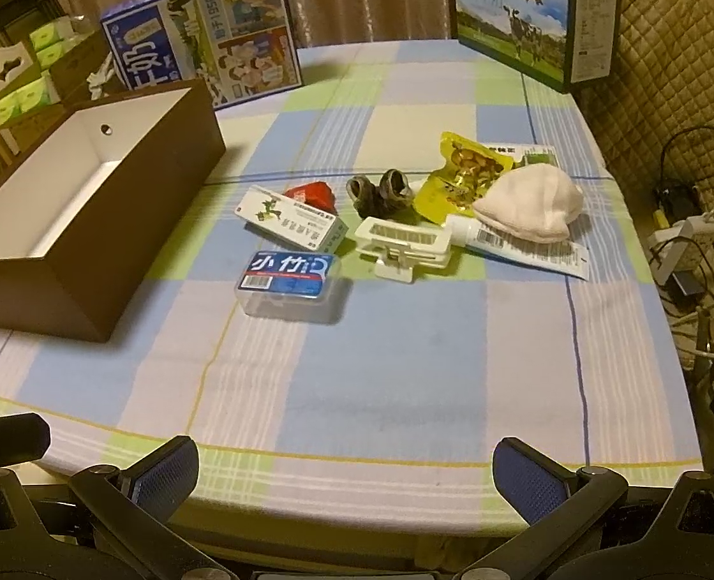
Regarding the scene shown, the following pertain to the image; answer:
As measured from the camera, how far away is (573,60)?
600 mm

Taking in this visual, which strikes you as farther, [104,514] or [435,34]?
[435,34]

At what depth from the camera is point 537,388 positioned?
332mm

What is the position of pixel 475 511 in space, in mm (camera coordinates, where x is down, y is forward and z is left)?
(142, 277, -78)

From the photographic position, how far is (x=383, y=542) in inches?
11.42

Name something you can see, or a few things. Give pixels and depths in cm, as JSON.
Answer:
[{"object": "tube", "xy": [526, 247], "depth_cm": 42.0}, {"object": "quilted chair", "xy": [679, 72], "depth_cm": 69.3}]

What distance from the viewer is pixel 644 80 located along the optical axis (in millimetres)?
720

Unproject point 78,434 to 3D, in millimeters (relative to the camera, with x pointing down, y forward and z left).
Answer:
(122, 350, 243)

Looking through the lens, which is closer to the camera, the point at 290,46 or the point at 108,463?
the point at 108,463

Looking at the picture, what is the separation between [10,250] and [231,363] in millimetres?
400

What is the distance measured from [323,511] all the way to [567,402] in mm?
191

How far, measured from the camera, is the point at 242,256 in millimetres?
479

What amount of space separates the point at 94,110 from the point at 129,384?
0.460 meters

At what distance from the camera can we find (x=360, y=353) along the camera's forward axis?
0.376 metres

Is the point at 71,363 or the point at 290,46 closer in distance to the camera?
the point at 71,363

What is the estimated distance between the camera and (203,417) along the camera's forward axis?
35.1 cm

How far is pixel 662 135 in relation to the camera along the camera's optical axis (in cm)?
79.1

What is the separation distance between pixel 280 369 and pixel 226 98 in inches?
21.07
